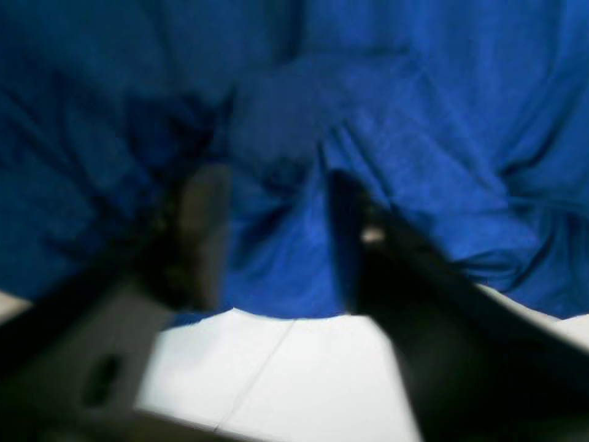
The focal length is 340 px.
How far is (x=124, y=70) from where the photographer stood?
146 millimetres

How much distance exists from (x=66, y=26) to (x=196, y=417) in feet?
0.93

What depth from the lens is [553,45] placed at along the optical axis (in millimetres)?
176

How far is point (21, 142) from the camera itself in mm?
150

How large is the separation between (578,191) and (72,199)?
0.938ft

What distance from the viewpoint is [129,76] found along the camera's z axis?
0.15 metres

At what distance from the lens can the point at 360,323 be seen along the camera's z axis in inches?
10.35

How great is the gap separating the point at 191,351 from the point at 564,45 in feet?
0.95

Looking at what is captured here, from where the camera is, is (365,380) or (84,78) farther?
(365,380)

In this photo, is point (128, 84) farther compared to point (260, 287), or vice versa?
point (260, 287)

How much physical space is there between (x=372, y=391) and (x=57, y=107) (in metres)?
0.31

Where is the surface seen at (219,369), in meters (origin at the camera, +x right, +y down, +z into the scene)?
(-0.058, 0.115, 0.257)

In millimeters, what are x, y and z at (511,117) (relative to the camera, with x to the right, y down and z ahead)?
(116, -56, 188)

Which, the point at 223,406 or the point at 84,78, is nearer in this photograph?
the point at 84,78

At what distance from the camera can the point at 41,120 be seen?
0.15 meters

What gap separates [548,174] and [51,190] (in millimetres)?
275

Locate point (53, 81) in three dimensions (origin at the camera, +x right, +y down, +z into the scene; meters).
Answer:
(-0.108, -0.062, 0.143)

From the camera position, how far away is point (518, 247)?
21.6cm

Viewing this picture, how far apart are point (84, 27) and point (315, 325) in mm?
226

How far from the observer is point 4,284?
6.84 inches

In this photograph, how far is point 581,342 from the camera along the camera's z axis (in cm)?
31.5
